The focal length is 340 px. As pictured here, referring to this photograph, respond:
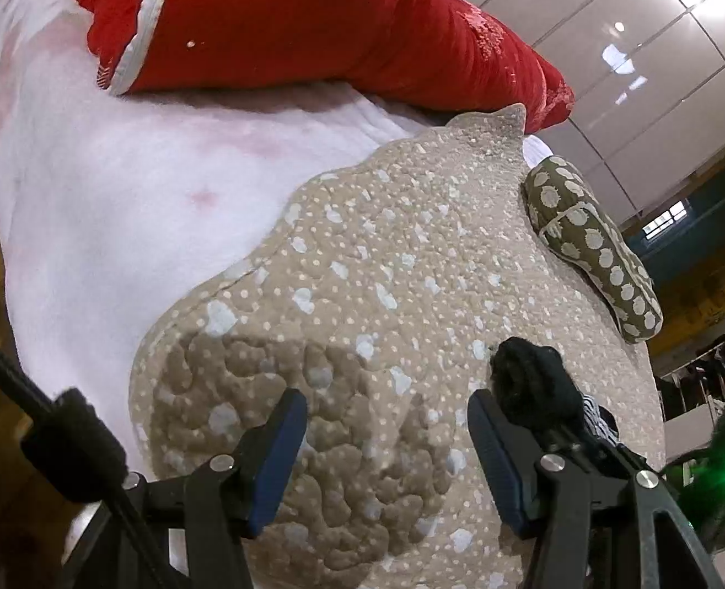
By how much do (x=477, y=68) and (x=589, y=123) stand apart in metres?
1.892

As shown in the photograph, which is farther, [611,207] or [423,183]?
[611,207]

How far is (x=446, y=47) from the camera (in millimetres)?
306

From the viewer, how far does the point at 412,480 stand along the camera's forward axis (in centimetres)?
15.0

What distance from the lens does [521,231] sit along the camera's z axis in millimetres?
435

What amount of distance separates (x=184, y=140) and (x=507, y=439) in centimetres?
21.1

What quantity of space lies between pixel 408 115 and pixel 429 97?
0.039 m

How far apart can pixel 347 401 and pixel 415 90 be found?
0.388m

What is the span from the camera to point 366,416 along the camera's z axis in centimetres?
15.0

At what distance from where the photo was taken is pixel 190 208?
14.6 centimetres

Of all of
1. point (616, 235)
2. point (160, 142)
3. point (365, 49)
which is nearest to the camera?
point (160, 142)

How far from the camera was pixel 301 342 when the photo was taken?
14.6cm

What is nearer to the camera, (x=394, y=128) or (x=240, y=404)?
(x=240, y=404)

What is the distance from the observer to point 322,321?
6.13 inches

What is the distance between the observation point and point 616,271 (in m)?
0.462

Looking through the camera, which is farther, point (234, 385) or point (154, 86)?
point (154, 86)

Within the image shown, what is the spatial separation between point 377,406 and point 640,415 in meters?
0.567

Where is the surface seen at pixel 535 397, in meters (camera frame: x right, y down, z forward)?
(0.110, 0.066, 0.190)

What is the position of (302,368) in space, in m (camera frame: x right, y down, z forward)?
(-0.026, 0.031, 0.142)

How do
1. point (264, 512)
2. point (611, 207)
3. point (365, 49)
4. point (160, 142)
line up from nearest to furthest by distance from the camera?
point (264, 512) → point (160, 142) → point (365, 49) → point (611, 207)

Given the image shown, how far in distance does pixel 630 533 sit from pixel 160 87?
0.971ft

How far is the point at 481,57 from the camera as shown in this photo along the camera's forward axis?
0.366 meters

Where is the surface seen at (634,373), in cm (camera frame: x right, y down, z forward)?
(52.9, 15.0, 49.0)
